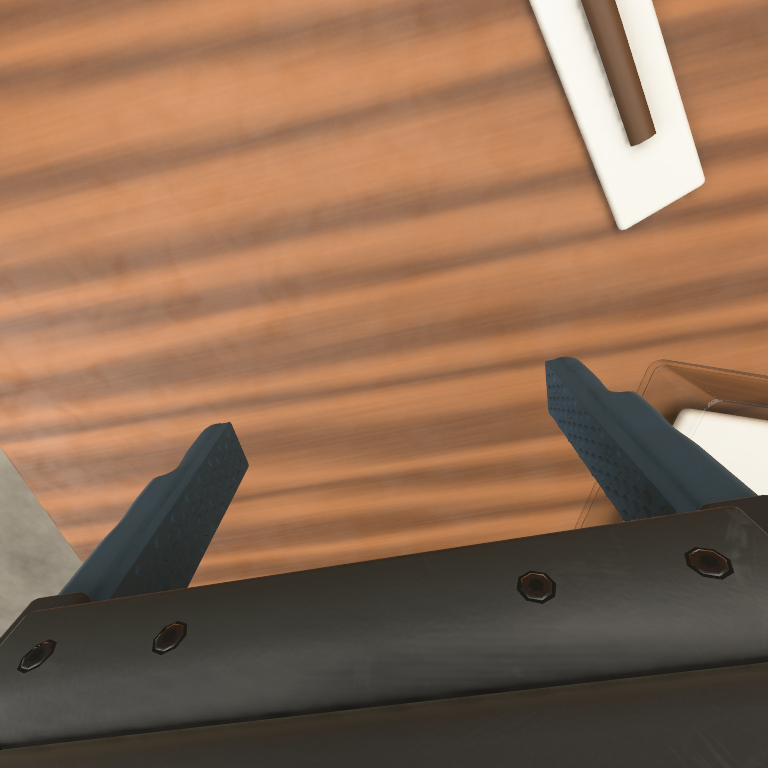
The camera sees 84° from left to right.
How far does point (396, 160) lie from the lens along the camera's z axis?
0.971ft

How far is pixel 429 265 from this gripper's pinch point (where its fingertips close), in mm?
204

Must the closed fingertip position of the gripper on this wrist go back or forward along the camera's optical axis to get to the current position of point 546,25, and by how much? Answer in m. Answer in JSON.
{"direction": "forward", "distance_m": 0.105}

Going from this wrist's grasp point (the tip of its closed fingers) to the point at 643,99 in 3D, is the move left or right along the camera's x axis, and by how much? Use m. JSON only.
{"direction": "right", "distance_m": 0.159}

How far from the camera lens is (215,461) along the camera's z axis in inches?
5.45

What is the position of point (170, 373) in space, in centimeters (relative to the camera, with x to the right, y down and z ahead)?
(-18.3, -0.9, 36.8)

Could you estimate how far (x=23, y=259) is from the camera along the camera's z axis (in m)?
0.329

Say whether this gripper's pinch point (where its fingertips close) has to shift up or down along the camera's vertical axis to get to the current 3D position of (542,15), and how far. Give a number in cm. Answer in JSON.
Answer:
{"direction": "up", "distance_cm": 23.1}

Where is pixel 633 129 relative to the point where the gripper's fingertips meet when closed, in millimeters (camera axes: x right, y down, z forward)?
(157, -173, 120)

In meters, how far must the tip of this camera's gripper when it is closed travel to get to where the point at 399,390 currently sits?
0.219

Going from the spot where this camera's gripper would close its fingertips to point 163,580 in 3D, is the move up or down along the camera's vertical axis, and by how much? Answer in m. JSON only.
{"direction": "down", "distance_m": 0.036}

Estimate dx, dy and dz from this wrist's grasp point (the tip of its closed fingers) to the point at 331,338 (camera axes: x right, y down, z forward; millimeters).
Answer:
(-44, -49, 200)

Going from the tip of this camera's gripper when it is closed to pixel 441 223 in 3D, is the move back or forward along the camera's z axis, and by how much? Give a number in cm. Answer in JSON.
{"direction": "forward", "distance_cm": 16.1}

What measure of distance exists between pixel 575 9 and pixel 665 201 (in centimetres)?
13.3

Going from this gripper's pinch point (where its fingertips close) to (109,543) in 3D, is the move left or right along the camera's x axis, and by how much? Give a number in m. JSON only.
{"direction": "left", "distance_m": 0.067}

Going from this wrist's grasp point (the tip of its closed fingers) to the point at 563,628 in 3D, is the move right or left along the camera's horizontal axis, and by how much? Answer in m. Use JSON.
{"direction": "right", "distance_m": 0.019}

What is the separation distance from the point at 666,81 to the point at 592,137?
50 mm

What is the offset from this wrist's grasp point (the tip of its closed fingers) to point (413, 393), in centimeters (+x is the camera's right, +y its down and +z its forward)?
(2.4, -0.3, 22.0)

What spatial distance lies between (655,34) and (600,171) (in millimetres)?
76

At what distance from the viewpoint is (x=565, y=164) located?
11.62 inches
